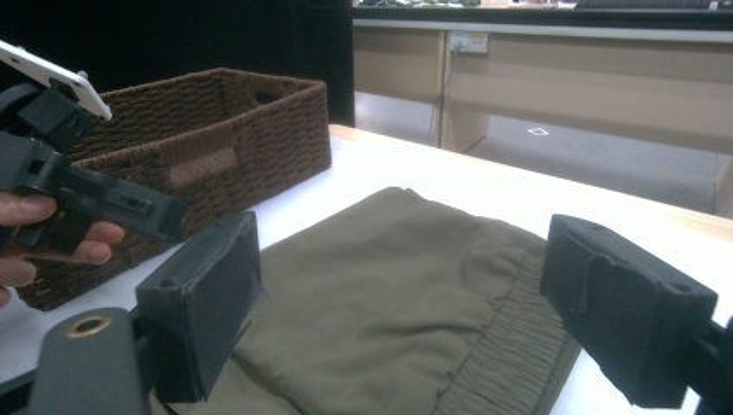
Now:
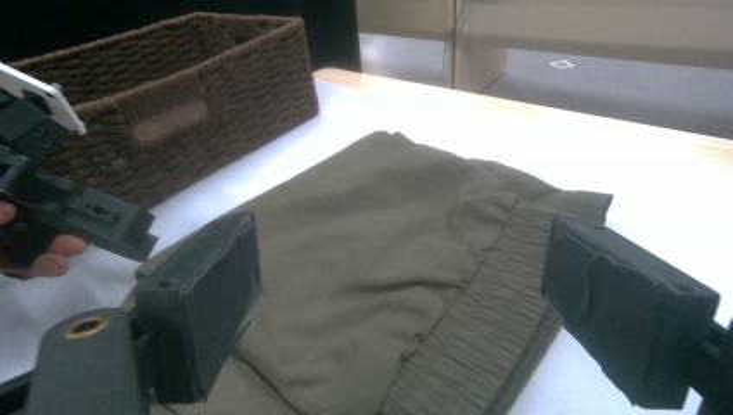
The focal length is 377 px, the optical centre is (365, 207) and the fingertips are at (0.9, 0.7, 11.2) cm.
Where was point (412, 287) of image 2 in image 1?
[436, 331]
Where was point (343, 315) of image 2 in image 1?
[373, 354]
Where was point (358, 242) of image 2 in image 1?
[381, 288]
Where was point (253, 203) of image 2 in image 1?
[278, 246]
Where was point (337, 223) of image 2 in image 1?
[360, 269]
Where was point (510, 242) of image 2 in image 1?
[521, 293]
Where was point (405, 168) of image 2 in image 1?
[420, 222]
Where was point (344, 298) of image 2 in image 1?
[373, 338]
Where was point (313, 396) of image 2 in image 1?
out of view
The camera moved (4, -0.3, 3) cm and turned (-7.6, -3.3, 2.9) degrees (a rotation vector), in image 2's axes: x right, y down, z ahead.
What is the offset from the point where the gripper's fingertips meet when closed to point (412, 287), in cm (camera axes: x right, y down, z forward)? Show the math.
Match in image 1: (436, 331)
Lens distortion: small
Corrected for the turn = (436, 331) rotated by (7.6, 3.3, -2.9) degrees = (461, 275)
Parallax in x = 461 - 412 = 49 px
Pixels from centre = 461 - 365 = 96 px
Depth = (focal length · move right - pixels from centre · move ahead) / parallax = (377 · 4 - 96 · 3) / 49 = (1508 - 288) / 49 = 1220 / 49 = 24.9 cm
Right of the camera = (x - centre x) · depth / focal length = (412 - 365) · 24.9 / 377 = 3.1 cm
Down from the camera = (y - centre y) · depth / focal length = (287 - 207) · 24.9 / 377 = 5.3 cm
Offset = (right, down, depth) - fingertips = (3.1, 5.3, 24.9) - (0.9, 0.7, 11.2) = (2.2, 4.6, 13.7) cm
Would the fingertips close on that exact spot? no
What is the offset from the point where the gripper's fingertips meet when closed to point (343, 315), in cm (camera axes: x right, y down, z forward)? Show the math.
Match in image 1: (373, 354)
Lens distortion: small
Corrected for the turn = (373, 354) rotated by (7.6, 3.3, -2.9) degrees = (400, 298)
Parallax in x = 400 - 343 = 57 px
Pixels from centre = 400 - 365 = 35 px
Depth = (focal length · move right - pixels from centre · move ahead) / parallax = (377 · 4 - 35 · 3) / 57 = (1508 - 105) / 57 = 1403 / 57 = 24.6 cm
Right of the camera = (x - centre x) · depth / focal length = (343 - 365) · 24.6 / 377 = -1.4 cm
Down from the camera = (y - centre y) · depth / focal length = (315 - 207) · 24.6 / 377 = 7.0 cm
Offset = (right, down, depth) - fingertips = (-1.4, 7.0, 24.6) - (0.9, 0.7, 11.2) = (-2.3, 6.3, 13.4) cm
Would the fingertips close on that exact spot? no
